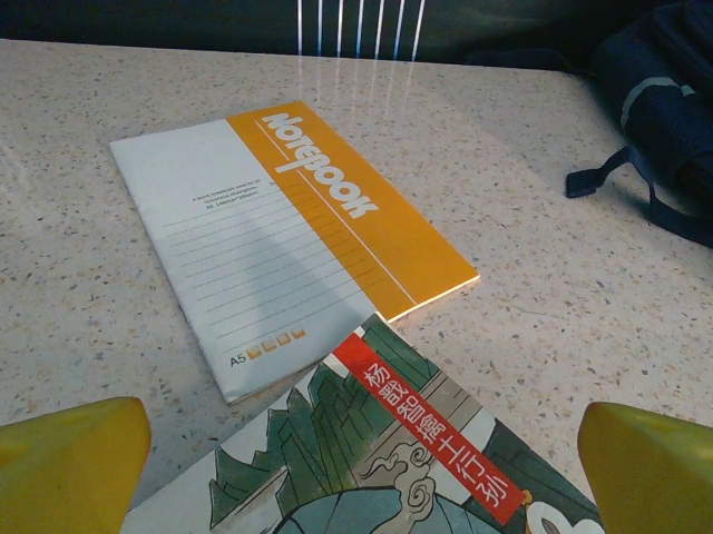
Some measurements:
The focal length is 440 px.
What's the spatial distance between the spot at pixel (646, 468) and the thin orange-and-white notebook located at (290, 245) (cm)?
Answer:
18.6 cm.
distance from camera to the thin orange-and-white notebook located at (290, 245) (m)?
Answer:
0.231 m.
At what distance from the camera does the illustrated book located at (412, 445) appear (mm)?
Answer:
155 mm.
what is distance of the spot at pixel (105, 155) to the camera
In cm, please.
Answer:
27.2 cm.
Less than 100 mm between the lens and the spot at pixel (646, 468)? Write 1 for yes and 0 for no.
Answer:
1
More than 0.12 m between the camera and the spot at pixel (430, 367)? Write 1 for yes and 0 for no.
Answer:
1
